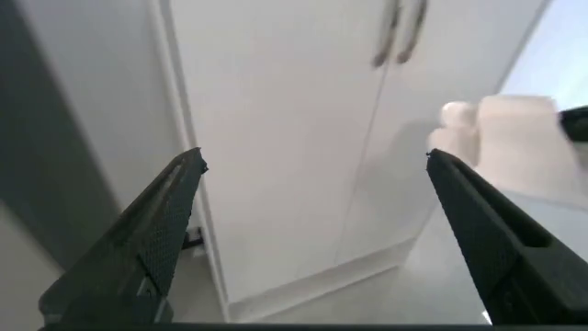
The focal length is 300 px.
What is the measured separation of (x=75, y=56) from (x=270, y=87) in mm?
362

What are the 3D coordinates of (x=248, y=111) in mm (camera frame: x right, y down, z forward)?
(-48, -62, 330)

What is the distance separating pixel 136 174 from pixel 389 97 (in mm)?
527

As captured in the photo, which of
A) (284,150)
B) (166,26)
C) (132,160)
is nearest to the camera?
(166,26)

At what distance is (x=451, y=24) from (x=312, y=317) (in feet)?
2.131

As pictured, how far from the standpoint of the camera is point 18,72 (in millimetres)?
413

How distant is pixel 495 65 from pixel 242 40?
40.8cm

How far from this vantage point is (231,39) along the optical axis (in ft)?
0.918

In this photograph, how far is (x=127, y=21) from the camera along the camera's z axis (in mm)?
472

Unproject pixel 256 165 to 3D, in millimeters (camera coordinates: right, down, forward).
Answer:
(-46, -3, 385)

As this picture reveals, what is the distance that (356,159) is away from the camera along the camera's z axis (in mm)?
464

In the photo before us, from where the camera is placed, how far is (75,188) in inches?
20.08

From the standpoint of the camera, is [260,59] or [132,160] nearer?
[260,59]

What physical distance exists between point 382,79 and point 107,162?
535 millimetres

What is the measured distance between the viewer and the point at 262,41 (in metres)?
0.294

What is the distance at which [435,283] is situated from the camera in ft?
2.591

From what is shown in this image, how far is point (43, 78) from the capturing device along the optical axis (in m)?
0.471

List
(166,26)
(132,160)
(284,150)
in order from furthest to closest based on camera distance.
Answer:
(132,160)
(284,150)
(166,26)

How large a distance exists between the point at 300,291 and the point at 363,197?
1.074 feet

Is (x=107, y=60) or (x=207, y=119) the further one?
(x=107, y=60)

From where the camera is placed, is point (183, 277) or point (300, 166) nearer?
point (300, 166)

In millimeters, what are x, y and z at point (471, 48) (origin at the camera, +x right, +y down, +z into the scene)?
(253, -169, 421)

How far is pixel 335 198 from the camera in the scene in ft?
1.659
